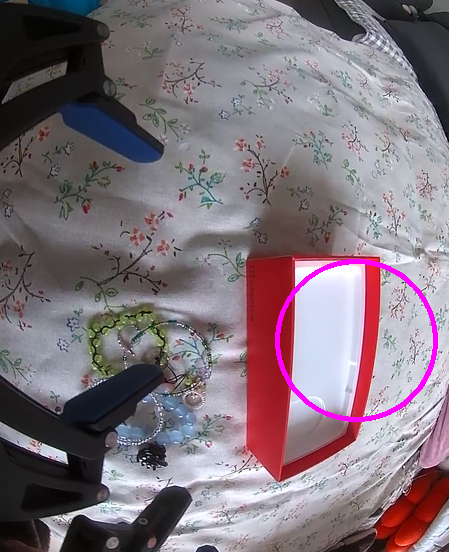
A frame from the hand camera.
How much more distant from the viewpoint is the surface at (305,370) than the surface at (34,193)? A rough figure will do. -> 0.04 meters
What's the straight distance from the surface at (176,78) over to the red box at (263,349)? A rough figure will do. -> 0.23 meters
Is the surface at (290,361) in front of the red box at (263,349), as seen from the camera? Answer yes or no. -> yes
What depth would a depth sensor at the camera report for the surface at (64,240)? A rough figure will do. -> 0.13 meters
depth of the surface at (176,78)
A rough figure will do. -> 0.15 meters
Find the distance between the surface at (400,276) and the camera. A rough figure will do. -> 0.25 meters
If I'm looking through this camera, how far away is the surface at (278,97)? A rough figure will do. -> 0.18 meters
